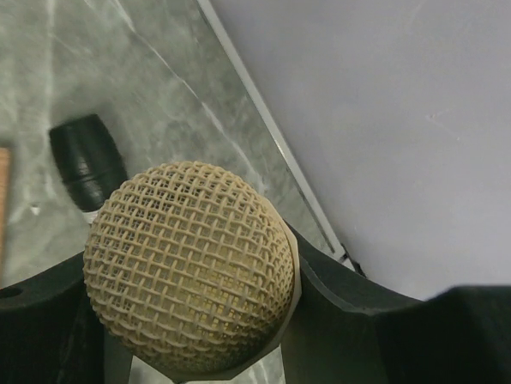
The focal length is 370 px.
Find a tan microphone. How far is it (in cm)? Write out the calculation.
Pixel: (192, 261)
Opposite edges: (110, 196), (277, 345)
Size in the image = sqrt((277 - 110)^2 + (345 - 196)^2) = 224 px
Actual size ≈ 5.1 cm
Distance = focal length * actual size / size in the image = 370 * 5.1 / 224 = 8.4 cm
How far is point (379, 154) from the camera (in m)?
0.305
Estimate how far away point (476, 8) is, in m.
0.180
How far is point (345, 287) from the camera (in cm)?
7.7
